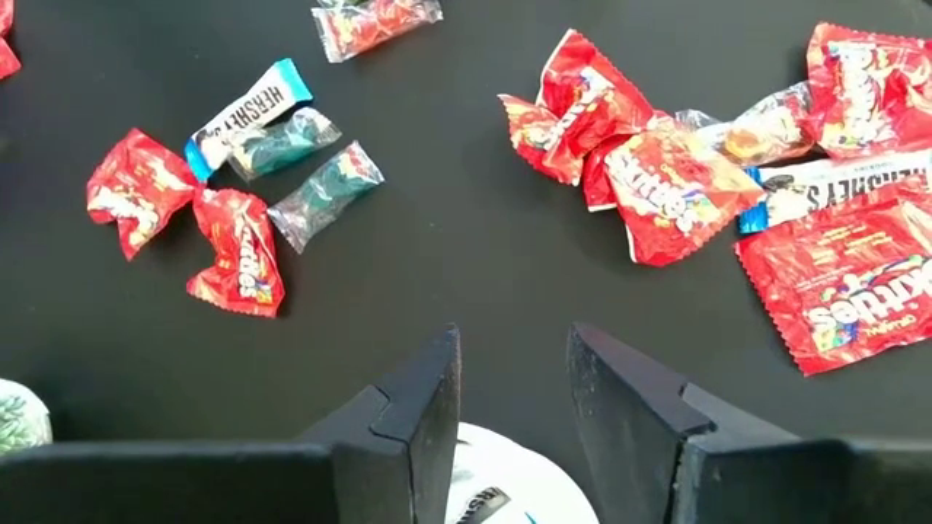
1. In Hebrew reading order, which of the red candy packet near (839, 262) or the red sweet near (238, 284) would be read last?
the red sweet
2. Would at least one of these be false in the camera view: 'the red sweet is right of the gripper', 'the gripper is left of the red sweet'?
yes
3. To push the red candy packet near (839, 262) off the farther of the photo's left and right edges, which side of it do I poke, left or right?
right
